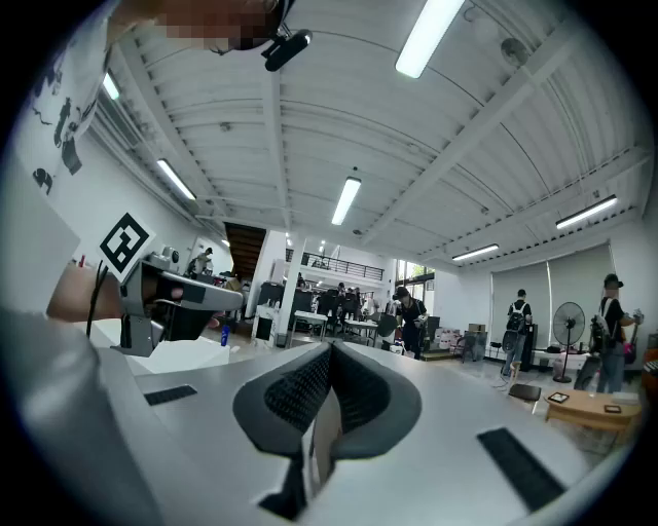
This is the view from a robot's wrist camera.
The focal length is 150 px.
Q: Quick one: the point at column 377, row 187 or the point at column 325, row 299, which is farther out from the camera?
A: the point at column 325, row 299
Q: what is distance of the point at column 288, row 208 to the camera
Give it in m.
A: about 3.14 m
Q: Guess how far the point at column 308, row 292 is from the lens. Give it in m.
A: about 4.14 m
